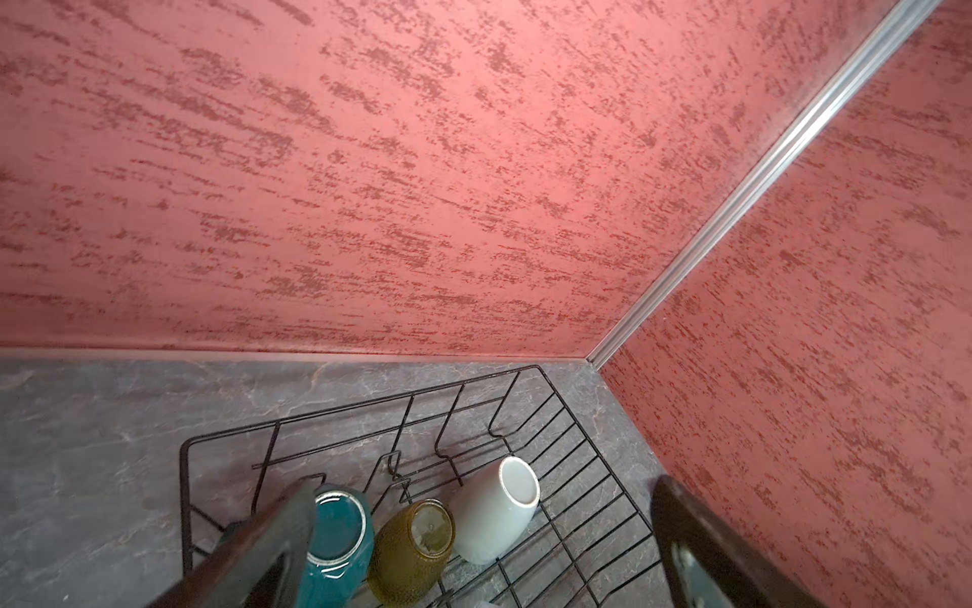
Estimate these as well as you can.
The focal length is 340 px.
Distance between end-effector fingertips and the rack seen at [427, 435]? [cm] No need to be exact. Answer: 44 centimetres
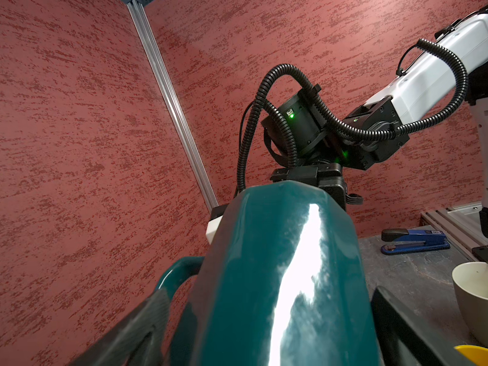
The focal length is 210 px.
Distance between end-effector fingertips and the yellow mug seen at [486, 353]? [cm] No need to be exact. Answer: 33 centimetres
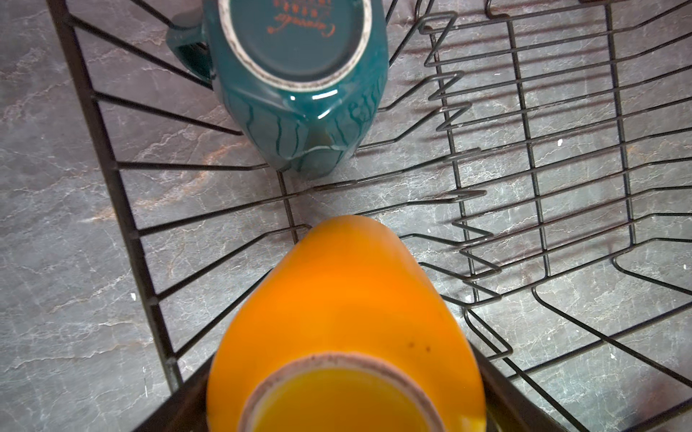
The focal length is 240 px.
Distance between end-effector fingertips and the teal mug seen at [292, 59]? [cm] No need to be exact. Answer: 10 centimetres
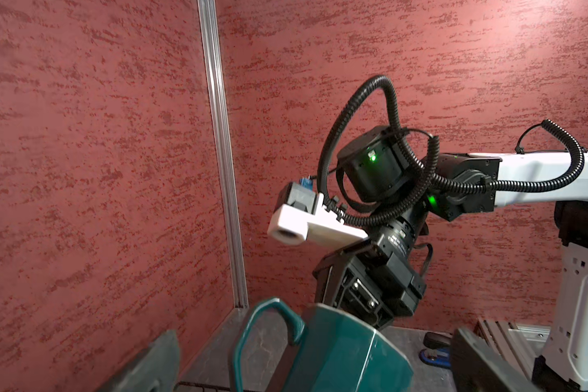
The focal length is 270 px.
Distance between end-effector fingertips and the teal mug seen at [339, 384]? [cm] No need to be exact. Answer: 8 centimetres
